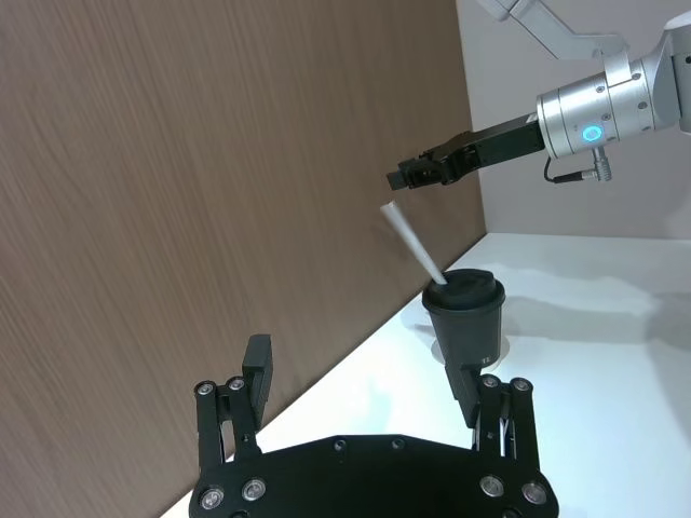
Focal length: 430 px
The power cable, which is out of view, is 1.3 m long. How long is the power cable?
The power cable is 1.3 m long.
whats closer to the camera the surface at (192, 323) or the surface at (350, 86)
surface at (192, 323)
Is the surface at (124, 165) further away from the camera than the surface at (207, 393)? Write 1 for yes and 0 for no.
1
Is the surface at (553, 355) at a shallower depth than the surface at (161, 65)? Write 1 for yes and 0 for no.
0
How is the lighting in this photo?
Bright, with soft shadows.
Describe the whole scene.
A black gripper reaches in from the bottom of the view towards a white surface, where a dark lidded cup stands with a white straw in it. Another robot arm, silver with a black gripper and a glowing blue ring, extends from the upper right. A brown wood-grain panel fills much of the left side.
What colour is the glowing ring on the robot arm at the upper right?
The glowing ring is blue.
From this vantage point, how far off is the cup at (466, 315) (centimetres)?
44.1
